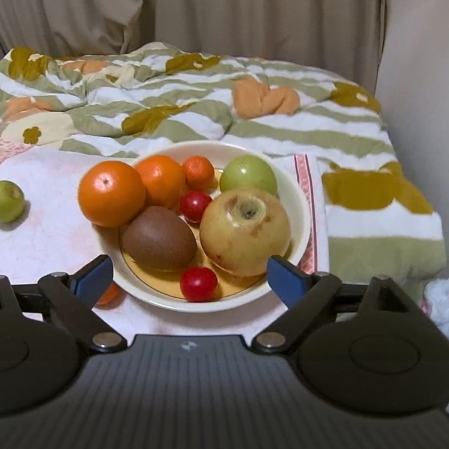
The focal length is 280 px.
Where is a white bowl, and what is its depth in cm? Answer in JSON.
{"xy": [218, 152], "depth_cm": 31.6}
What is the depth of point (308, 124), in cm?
71.3
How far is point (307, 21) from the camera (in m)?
1.023
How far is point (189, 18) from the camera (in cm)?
117.5
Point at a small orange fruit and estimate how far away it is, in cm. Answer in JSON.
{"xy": [112, 193], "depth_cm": 21.9}
